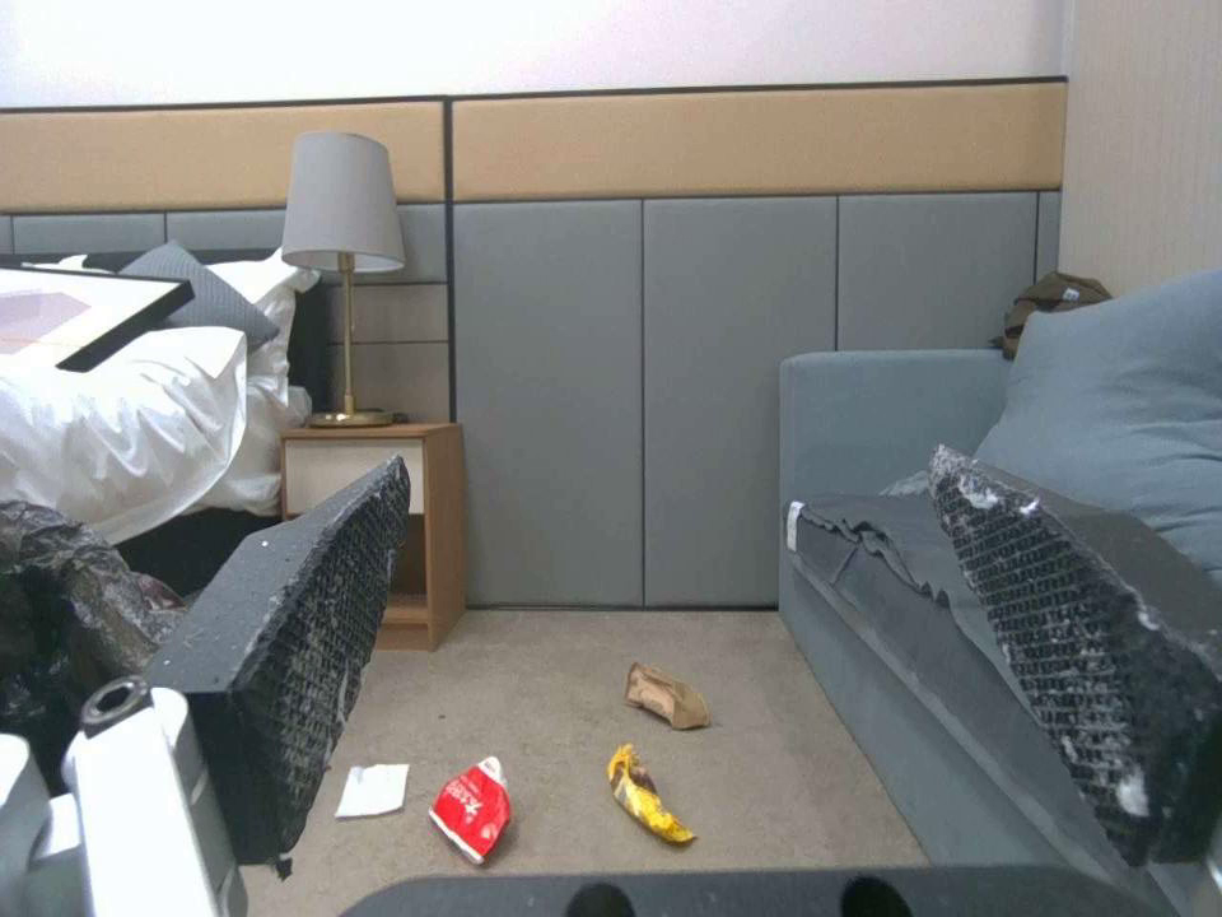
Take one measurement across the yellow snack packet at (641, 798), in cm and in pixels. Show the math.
Real span ≈ 14.7 cm
Opposite edges: (612, 756), (672, 842)
Span in the image = √((672 - 612)² + (842 - 756)²) = 105 px
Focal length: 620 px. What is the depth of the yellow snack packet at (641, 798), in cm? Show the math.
Depth = focal length · real span / span in the image = 620 · 14.7 / 105 = 86.8 cm
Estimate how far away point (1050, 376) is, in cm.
113.8
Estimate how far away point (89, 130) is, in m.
1.69
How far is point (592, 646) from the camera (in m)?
1.43
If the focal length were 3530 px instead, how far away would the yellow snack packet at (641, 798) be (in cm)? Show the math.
Depth = focal length · real span / span in the image = 3530 · 14.7 / 105 = 494.2 cm
